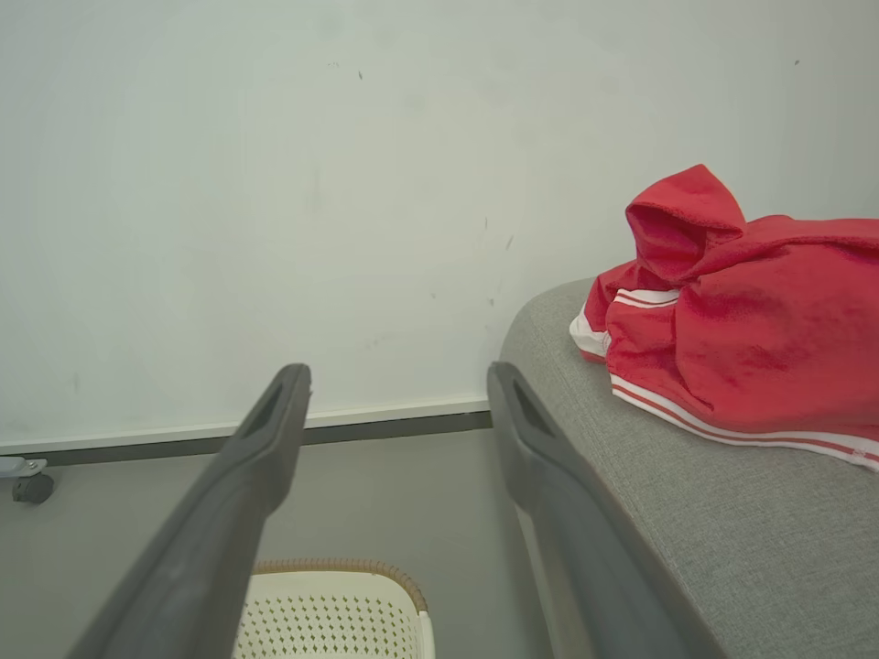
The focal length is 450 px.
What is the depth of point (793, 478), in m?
0.248
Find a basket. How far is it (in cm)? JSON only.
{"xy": [330, 607], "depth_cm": 50.2}
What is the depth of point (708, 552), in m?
0.238
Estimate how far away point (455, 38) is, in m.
0.547
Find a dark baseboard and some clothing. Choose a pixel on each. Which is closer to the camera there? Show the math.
Dark baseboard: at (476, 419), depth ≈ 82.2 cm
Clothing: at (782, 330), depth ≈ 25.5 cm
Depths: 25.5 < 82.2
Closer: clothing
